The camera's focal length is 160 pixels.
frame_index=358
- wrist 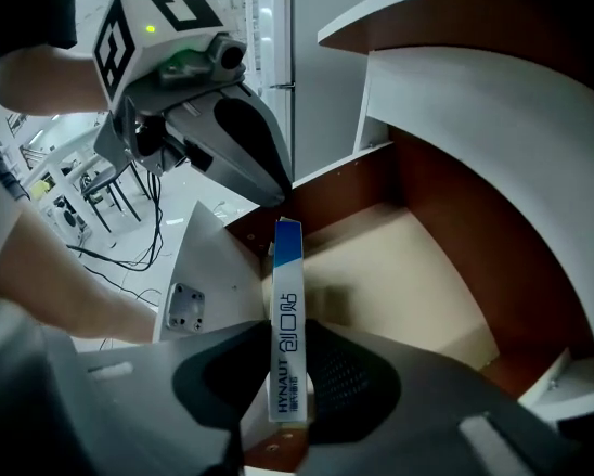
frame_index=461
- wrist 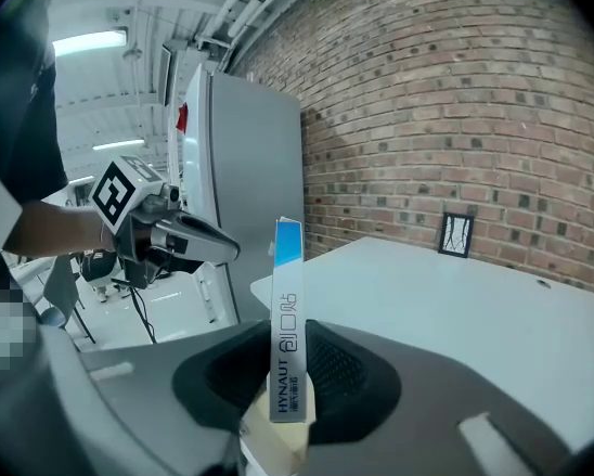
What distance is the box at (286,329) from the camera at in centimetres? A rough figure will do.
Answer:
10 cm
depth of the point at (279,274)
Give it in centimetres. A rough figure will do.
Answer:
12 cm
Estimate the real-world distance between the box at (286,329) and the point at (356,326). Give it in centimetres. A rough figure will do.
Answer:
20 cm
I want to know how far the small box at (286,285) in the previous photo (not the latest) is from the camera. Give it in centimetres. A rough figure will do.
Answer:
11 cm
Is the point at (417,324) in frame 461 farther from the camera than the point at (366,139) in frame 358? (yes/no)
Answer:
yes
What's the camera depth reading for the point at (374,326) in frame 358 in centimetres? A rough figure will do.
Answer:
17 cm
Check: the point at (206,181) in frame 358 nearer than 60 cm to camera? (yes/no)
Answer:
no
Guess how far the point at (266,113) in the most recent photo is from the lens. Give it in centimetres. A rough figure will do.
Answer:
67 cm
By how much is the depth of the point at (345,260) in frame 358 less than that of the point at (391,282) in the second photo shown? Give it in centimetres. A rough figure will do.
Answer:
13 cm
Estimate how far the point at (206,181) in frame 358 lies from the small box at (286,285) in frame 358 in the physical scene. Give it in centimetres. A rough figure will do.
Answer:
160 cm
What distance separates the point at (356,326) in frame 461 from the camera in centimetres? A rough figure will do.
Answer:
25 cm
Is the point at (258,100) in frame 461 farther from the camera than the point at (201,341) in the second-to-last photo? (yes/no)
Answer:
yes
